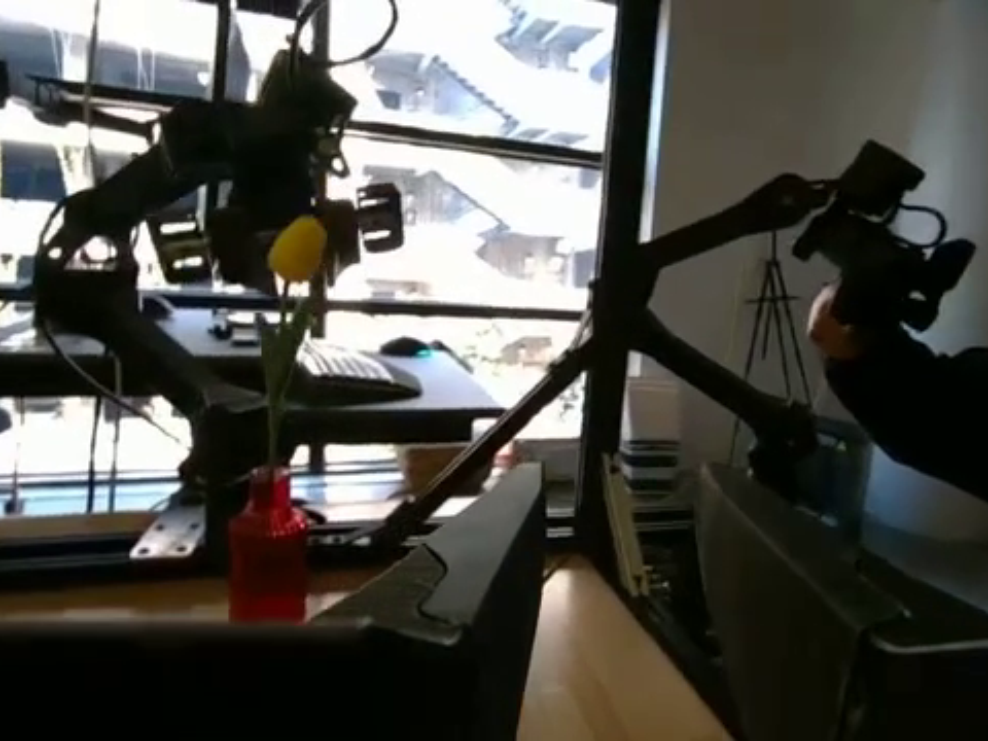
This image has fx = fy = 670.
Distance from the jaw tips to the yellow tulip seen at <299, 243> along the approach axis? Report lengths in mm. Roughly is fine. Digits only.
367
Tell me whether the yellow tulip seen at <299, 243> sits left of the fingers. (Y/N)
Y.
